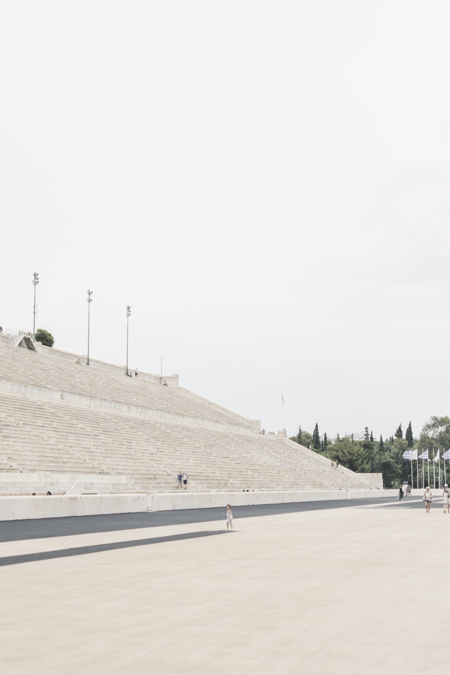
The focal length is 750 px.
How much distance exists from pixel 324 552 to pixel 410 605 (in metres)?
7.46

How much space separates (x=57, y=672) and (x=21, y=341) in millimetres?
64799

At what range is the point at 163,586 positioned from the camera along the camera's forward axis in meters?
12.5

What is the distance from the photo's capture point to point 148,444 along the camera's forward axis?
50.9 meters

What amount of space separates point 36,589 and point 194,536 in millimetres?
10919

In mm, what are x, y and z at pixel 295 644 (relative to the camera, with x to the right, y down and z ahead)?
(775, 3393, 8264)

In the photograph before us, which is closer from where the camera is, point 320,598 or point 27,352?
point 320,598

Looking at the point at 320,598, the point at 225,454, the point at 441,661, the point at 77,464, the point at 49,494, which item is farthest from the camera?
the point at 225,454

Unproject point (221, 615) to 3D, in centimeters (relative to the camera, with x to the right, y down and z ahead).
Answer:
(-5, 371, 997)

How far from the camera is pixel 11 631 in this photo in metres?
8.92

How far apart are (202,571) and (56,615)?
4955 millimetres

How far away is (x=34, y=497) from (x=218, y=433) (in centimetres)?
3612

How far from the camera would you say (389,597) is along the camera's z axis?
11.4m

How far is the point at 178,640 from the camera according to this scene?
8420 millimetres

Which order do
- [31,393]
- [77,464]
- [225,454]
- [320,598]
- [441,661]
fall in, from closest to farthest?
[441,661]
[320,598]
[77,464]
[31,393]
[225,454]

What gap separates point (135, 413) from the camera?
192 feet

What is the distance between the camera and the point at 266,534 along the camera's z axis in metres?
23.5

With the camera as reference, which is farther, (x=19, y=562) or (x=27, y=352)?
(x=27, y=352)

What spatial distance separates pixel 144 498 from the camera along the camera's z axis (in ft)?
119

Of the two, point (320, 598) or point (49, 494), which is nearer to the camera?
point (320, 598)

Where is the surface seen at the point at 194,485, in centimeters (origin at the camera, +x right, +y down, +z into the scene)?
(-193, 925, 4668)

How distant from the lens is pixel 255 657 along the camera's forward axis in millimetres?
7635

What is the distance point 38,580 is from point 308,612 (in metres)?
5.33
